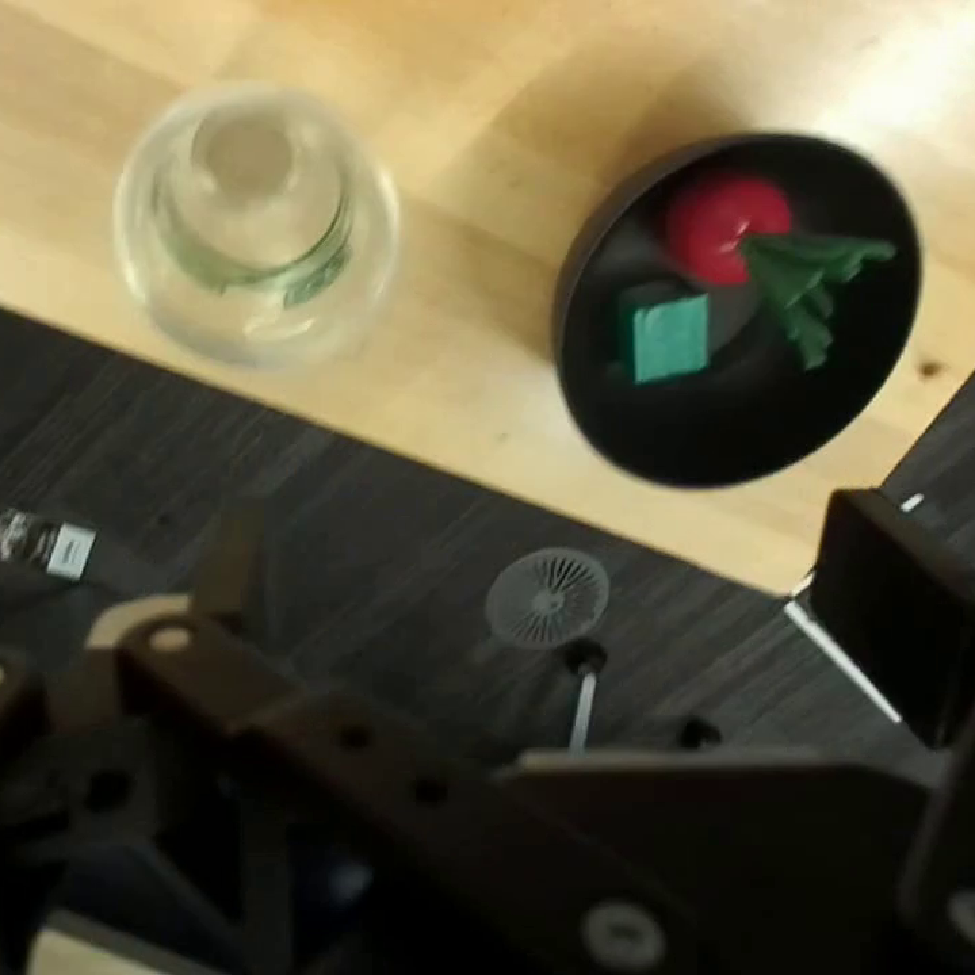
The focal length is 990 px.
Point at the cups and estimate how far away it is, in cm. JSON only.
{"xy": [259, 225], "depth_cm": 44.9}
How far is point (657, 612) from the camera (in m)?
1.580
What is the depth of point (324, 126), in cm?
43.2
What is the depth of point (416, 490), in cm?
141.8
